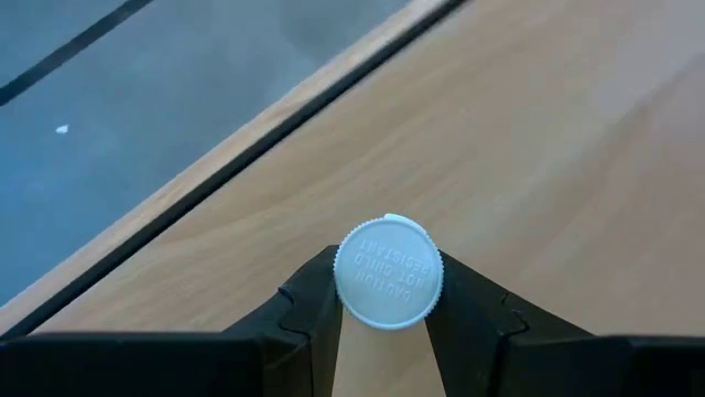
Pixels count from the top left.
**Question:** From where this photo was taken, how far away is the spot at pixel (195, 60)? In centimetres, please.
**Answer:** The camera is 125.5 cm from the spot at pixel (195, 60).

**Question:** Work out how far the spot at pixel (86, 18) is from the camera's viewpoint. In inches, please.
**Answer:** I'd say 54.8 in.

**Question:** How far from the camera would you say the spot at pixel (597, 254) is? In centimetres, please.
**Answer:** Somewhere near 13.3 cm.

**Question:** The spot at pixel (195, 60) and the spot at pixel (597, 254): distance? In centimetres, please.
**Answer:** Around 139.9 cm, point to point.

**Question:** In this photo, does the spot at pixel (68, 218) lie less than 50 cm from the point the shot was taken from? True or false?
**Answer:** false

